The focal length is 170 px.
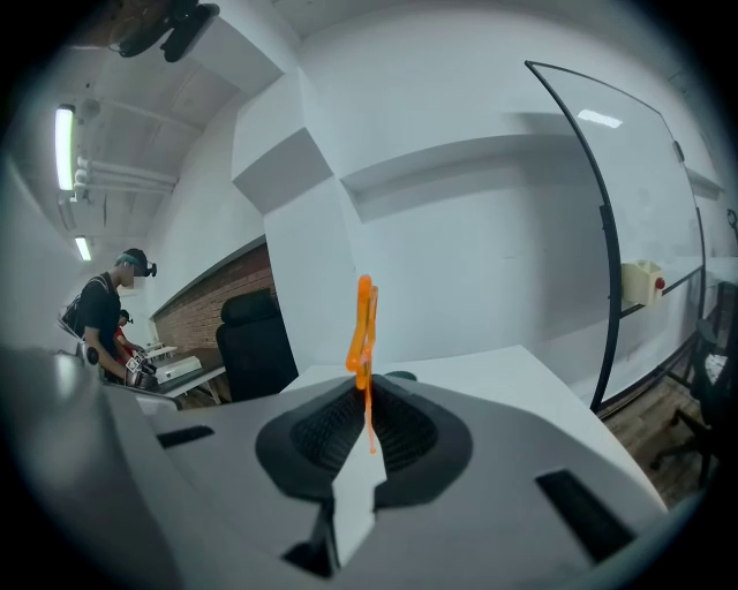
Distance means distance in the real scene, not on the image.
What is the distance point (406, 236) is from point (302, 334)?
600mm

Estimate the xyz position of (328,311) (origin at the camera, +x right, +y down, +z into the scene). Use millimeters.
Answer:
(-153, 70, 648)

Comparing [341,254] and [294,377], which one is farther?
[294,377]

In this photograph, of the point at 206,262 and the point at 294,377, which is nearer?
the point at 294,377

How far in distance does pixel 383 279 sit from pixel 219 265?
116.1cm

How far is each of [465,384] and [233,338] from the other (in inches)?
41.90

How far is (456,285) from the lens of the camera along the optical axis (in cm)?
66.3

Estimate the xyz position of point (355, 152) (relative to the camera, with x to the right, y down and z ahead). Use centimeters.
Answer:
(-4.8, -53.2, 55.5)

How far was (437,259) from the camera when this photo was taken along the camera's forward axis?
0.67 m

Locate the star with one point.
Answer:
(364,322)

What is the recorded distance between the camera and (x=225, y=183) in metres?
0.84

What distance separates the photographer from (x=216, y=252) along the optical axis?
933 mm

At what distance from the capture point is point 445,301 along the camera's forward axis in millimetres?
683

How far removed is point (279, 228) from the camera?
674 mm

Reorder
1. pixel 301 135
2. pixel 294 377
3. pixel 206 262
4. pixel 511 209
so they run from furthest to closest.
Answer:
pixel 206 262 > pixel 294 377 > pixel 511 209 > pixel 301 135

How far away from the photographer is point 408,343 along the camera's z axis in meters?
0.75

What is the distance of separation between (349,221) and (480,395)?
661 millimetres

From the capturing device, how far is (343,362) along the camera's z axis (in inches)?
25.93
